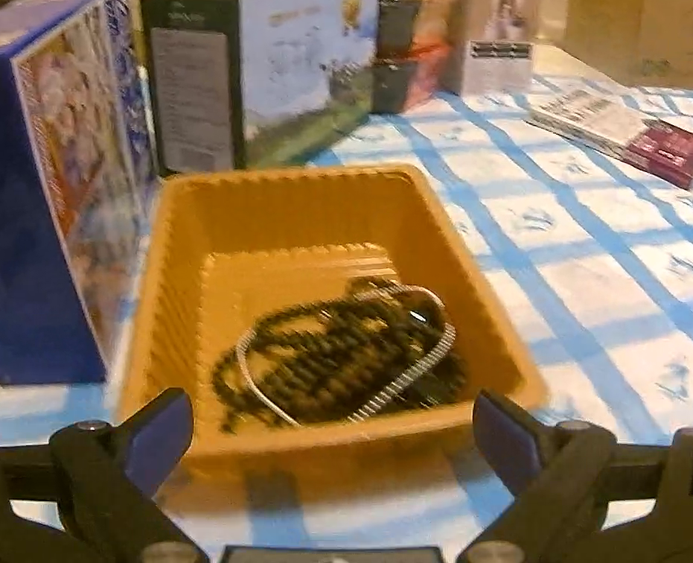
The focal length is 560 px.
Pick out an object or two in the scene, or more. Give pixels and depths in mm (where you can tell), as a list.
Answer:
- orange tray (289,208): 449 mm
- silver chain (432,357)

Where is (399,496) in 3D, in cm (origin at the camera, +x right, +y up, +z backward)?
(2.9, -11.6, -28.3)

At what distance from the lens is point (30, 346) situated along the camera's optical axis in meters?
0.32

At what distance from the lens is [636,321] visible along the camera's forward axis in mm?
403

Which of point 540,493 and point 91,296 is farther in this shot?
point 91,296

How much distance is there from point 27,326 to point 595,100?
0.83 m

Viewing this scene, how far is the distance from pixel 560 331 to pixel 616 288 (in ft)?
0.29

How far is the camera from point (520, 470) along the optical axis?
4.15 inches

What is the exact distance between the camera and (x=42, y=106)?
0.25 m

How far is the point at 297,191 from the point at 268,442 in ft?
0.82

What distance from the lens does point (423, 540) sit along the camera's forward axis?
26.0 centimetres

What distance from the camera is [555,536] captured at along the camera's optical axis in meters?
0.07

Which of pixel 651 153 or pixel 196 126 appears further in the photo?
pixel 651 153

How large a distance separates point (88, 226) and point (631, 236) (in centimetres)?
48.6

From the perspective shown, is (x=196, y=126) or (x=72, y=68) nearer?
(x=72, y=68)

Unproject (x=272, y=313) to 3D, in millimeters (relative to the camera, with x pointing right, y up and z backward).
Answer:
(-52, -23, -386)

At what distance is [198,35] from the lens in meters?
0.44

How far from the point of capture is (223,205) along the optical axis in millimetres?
438
